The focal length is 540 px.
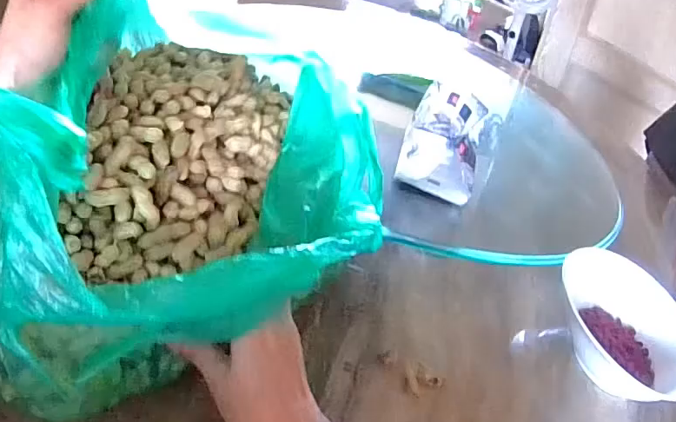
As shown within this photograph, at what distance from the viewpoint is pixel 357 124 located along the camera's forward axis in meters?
0.488

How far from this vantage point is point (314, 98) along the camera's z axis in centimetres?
46.6

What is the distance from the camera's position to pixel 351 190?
44.3cm

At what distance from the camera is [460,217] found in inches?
24.44

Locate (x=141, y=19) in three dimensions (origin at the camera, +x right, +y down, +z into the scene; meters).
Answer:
(-0.115, -0.122, 0.301)

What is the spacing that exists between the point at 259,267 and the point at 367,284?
24.5 centimetres

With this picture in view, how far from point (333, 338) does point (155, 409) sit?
0.165 meters

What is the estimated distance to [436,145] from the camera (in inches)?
22.68

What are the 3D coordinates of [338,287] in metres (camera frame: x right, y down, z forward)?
(0.001, 0.071, 0.503)

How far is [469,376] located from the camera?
1.491ft

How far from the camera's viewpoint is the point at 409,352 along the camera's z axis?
455 millimetres

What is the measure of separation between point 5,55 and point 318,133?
0.872ft

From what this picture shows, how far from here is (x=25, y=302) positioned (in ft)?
0.731

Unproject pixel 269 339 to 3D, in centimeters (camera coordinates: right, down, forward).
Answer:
(-4.0, 7.8, 31.5)

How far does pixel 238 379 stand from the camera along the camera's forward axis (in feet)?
1.007
